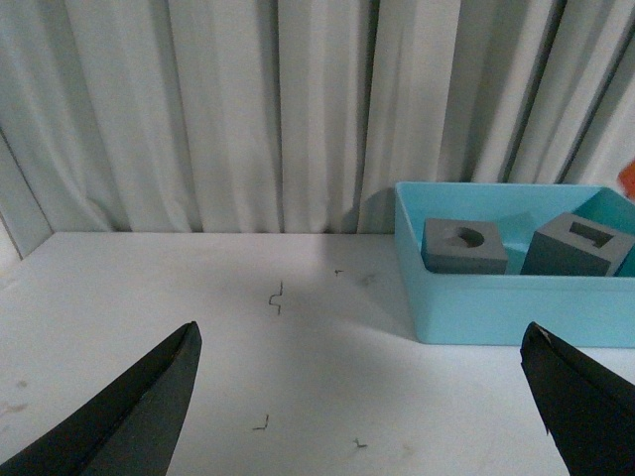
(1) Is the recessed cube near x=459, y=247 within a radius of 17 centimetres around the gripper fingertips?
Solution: nope
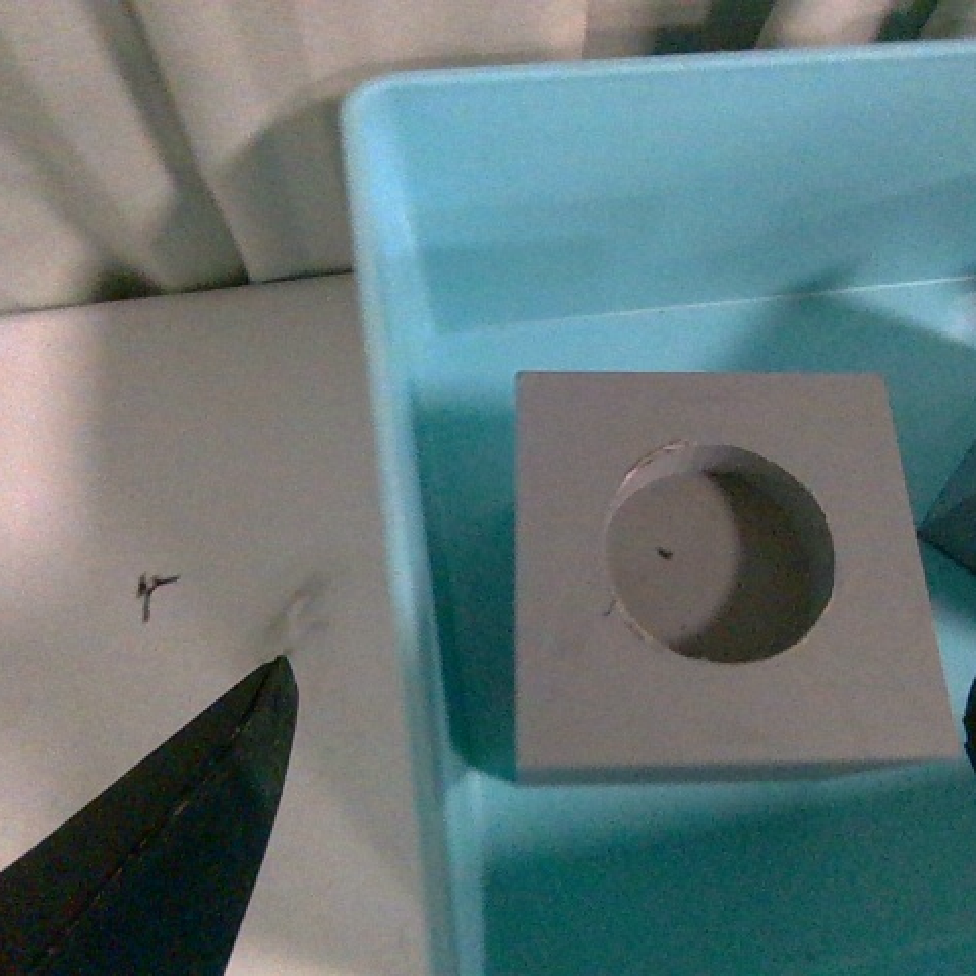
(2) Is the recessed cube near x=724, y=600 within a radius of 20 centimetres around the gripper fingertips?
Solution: yep
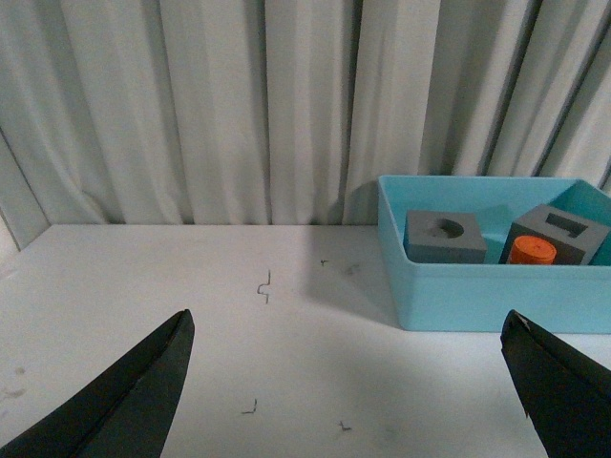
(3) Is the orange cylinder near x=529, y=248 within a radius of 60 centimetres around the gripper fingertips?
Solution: yep
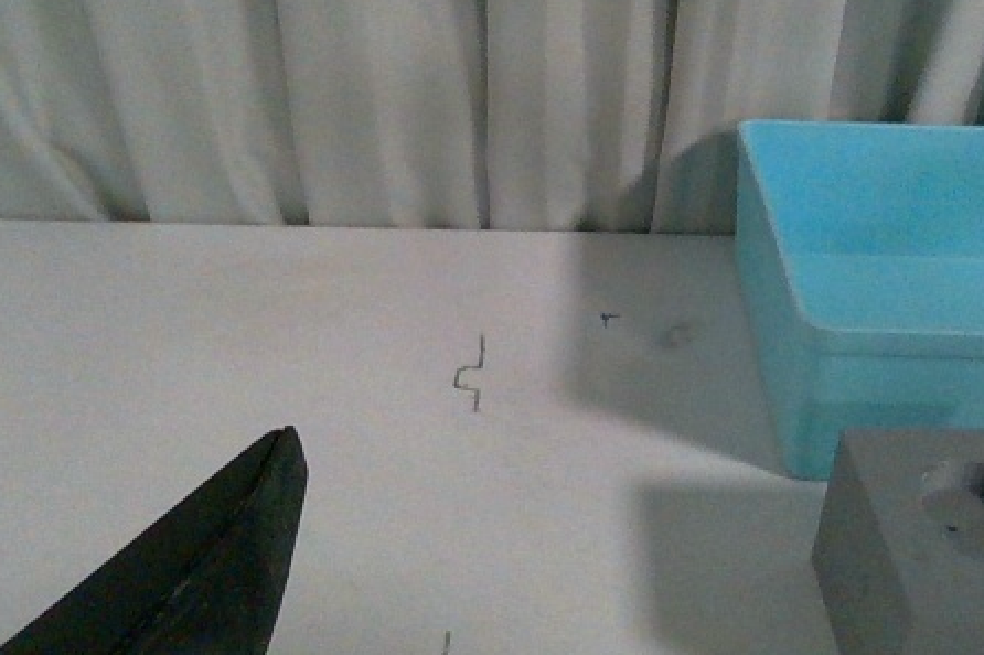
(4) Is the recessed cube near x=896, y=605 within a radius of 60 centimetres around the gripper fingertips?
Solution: yep
